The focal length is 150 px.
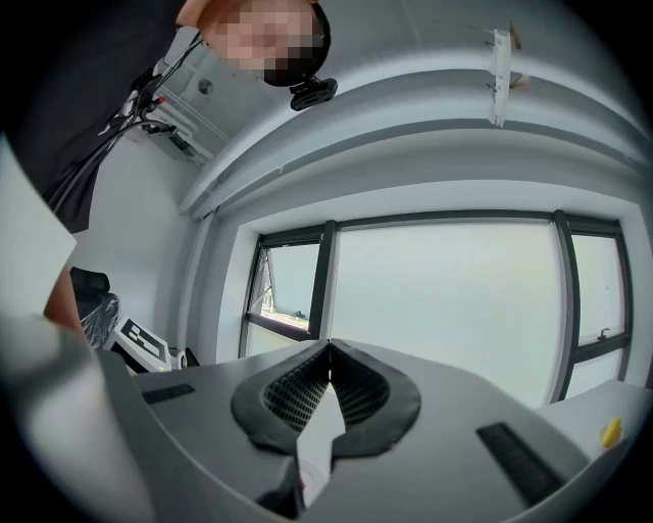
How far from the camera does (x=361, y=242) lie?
106.8 centimetres

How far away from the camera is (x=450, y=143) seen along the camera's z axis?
1.777 feet

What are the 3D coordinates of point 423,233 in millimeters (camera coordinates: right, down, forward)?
(591, -179, 866)

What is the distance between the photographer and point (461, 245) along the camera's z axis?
28.91 inches

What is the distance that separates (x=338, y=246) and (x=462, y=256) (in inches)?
32.03

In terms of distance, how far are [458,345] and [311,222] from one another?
1263 mm

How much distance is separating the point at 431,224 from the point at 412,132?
0.539 meters

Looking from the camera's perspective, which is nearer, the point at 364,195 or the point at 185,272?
the point at 364,195

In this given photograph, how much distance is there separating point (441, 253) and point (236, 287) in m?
1.674

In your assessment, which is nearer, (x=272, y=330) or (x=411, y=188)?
(x=411, y=188)

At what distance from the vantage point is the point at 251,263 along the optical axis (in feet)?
4.860

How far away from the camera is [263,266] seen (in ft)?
5.137

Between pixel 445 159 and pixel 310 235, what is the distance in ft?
3.327

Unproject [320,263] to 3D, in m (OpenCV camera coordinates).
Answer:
(-0.059, 0.007, 1.098)

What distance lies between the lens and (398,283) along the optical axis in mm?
883

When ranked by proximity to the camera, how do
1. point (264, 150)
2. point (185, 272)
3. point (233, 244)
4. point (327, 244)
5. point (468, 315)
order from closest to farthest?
point (468, 315), point (264, 150), point (327, 244), point (233, 244), point (185, 272)

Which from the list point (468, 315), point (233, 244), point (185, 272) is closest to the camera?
point (468, 315)

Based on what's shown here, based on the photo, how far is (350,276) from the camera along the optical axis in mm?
1053

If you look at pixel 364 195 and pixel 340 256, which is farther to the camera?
pixel 340 256

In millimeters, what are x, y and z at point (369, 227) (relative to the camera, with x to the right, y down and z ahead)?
(283, -242, 1037)

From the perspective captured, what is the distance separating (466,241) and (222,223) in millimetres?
2334

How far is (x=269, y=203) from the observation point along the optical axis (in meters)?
1.164

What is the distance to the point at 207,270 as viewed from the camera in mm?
1616
